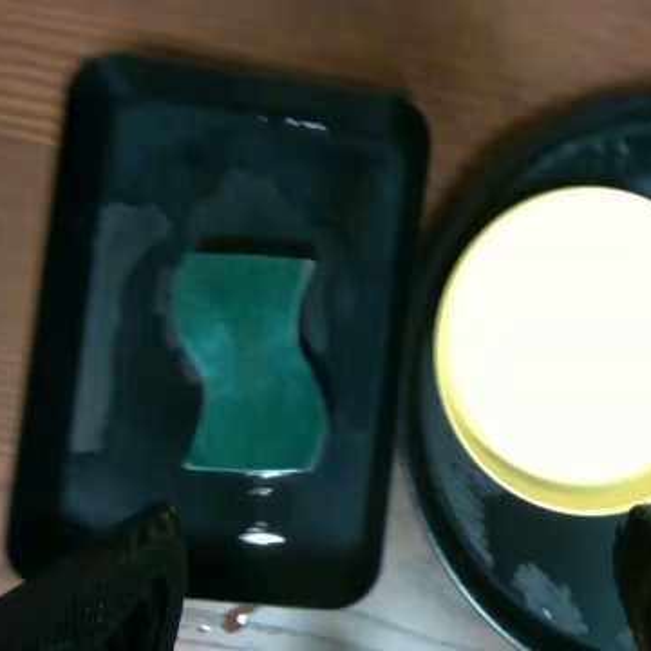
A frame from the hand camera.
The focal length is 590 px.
1. Lateral offset direction of the green sponge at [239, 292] relative to the TCP: left or right?
It's left for the green sponge.
2. Is the yellow plate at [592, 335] left or right of the gripper, and by how much in mm?
That's 115 mm right.
3. Would a 380 mm advance of the TCP along its approach vector fall short of the yellow plate?
no
4. What's the distance to the green sponge from the camera position in mm?
307 mm from the camera.
